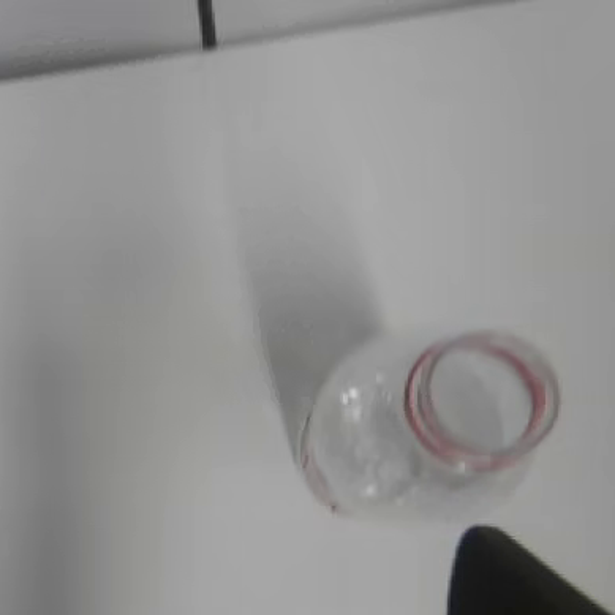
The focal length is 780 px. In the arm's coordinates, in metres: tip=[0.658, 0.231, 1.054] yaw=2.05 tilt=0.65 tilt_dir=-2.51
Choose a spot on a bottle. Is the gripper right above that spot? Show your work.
Bottle: at (421, 427)
Spot straight below the gripper: (281, 568)
Error right in the image ≈ 0.069 m
Error up in the image ≈ 0.068 m
Image right, in the arm's axes = (cos(yaw), sin(yaw)) = (cos(2.05), sin(2.05)) = (-0.461, 0.887)
Image up, in the arm's axes = (-sin(yaw), cos(yaw)) = (-0.887, -0.461)
Move = error right × image right + error up × image up = 0.069 × (-0.461, 0.887) + 0.068 × (-0.887, -0.461) = (-0.092, 0.030) m
New position = tip + move = (0.658, 0.231) + (-0.092, 0.030) = (0.566, 0.261) m
Length of the move = √((-0.092)² + 0.030²) = 0.097 m
Lined up (within 0.02 m)? 0.097 ≥ 0.02, so no
